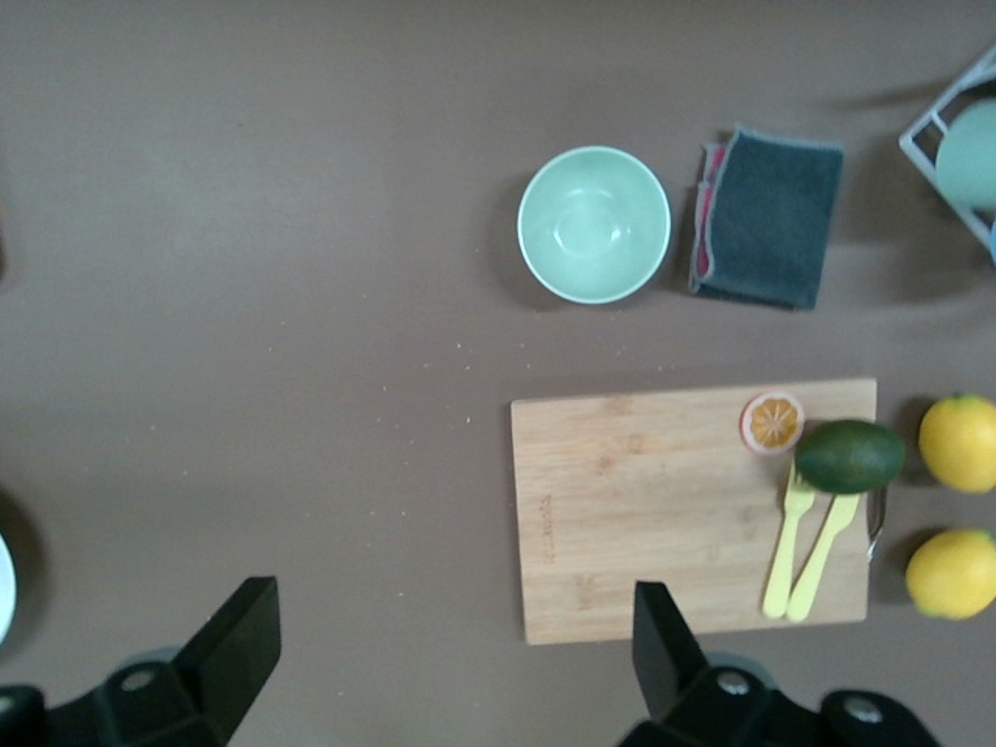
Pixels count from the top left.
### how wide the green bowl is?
Side to side, the width of the green bowl is about 119 millimeters.

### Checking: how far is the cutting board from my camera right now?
The camera sees the cutting board at a depth of 551 millimeters.

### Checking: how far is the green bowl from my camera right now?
The distance between the lens and the green bowl is 508 millimeters.

